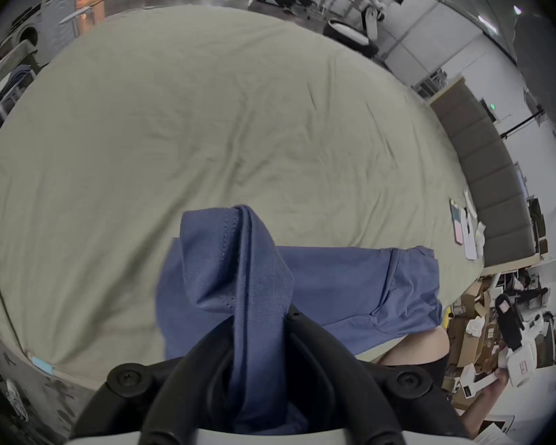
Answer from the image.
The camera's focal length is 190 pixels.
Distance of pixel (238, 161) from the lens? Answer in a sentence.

It's 9.6 inches away.

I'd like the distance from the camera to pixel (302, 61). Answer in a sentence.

Pixel (302, 61) sits about 15.9 inches away.

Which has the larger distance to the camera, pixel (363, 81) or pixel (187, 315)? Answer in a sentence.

It would be pixel (363, 81).

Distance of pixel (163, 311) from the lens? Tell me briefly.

6.1 inches, roughly.

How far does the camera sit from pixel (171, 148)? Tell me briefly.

Roughly 8.5 inches from the viewpoint.

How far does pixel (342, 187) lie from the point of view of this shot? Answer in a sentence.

It's roughly 11.9 inches from the lens.

